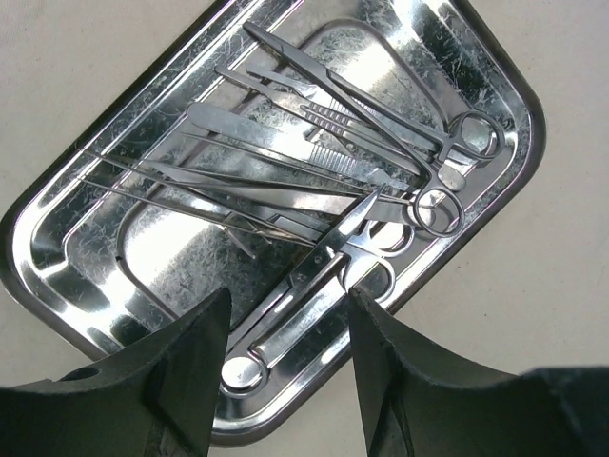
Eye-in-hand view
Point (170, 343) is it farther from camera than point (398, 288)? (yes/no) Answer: No
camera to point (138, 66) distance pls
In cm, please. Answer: 17.2 centimetres
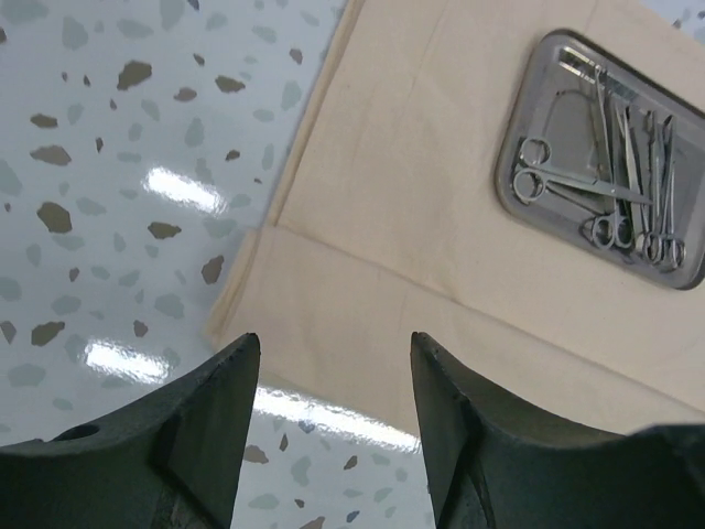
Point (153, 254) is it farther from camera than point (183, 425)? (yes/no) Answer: Yes
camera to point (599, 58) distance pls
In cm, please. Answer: 37.4 centimetres
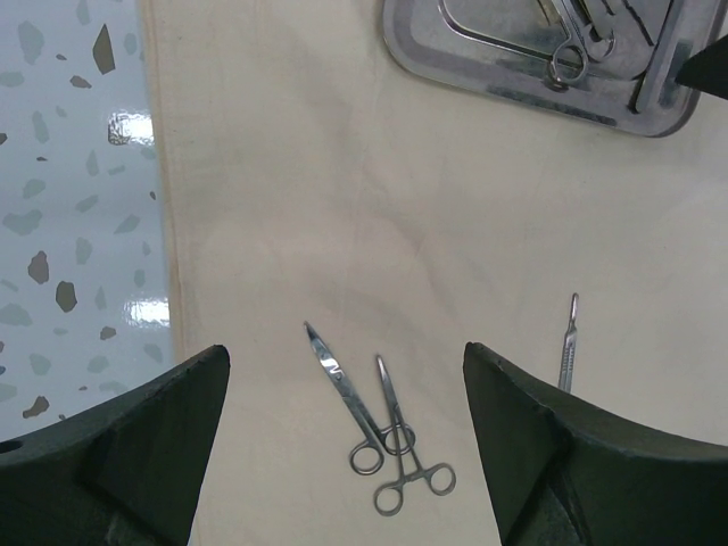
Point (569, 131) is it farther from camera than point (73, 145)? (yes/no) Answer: Yes
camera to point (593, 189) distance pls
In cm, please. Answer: 33.7 centimetres
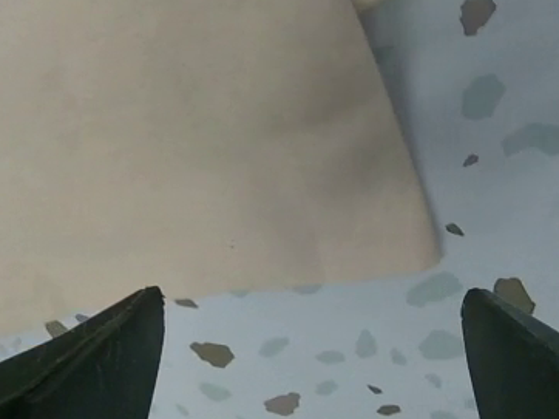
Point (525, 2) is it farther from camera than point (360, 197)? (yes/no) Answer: No
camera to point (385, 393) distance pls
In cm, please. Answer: 24.4 centimetres
